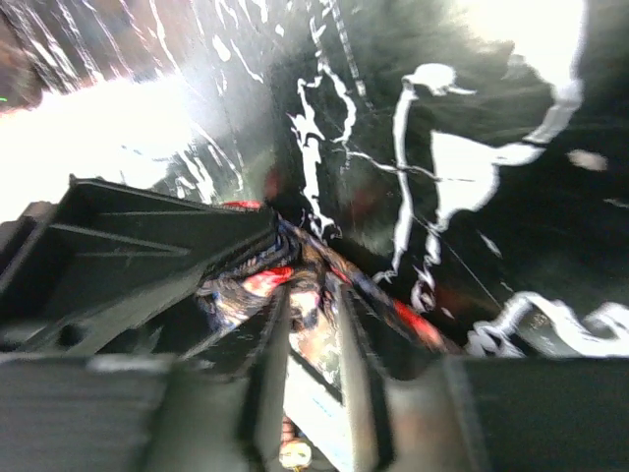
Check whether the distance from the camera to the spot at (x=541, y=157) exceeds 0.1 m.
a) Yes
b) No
b)
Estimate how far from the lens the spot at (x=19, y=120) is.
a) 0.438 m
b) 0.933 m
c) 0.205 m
a)
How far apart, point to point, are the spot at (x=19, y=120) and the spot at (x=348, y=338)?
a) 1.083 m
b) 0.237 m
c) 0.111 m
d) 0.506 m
d)
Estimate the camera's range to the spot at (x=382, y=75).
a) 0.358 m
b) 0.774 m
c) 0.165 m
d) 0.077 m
d)
